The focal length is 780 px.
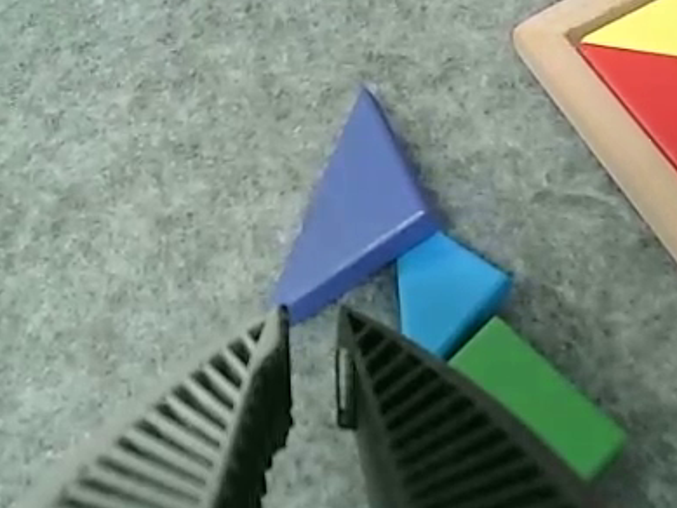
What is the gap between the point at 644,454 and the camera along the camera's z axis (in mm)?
159

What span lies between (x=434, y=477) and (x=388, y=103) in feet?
0.45

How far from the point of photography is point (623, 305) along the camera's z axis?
0.17m

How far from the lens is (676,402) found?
16.1cm

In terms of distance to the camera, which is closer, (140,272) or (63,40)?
(140,272)

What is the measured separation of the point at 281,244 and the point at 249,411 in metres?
0.10

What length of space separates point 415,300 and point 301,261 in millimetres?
28

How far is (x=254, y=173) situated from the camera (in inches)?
8.44

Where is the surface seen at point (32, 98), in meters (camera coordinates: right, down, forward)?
(-0.097, -0.049, 0.250)

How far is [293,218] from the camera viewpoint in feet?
0.67

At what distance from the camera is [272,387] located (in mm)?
117

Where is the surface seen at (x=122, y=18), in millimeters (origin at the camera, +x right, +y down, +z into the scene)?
(-70, -77, 255)

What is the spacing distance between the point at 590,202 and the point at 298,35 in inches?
4.00

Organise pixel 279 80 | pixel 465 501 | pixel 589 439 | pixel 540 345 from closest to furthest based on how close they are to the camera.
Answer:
pixel 465 501, pixel 589 439, pixel 540 345, pixel 279 80

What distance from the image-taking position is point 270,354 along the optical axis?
4.57 inches

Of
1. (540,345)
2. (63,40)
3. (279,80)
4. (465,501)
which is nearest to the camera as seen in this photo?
(465,501)

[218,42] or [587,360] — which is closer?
[587,360]

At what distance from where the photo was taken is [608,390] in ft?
0.54

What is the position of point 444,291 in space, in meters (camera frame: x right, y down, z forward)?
(0.024, 0.008, 0.178)

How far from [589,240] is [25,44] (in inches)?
7.61

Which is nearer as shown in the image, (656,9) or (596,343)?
(596,343)

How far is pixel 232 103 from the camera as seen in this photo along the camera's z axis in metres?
0.23

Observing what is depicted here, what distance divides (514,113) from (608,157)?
0.090 ft
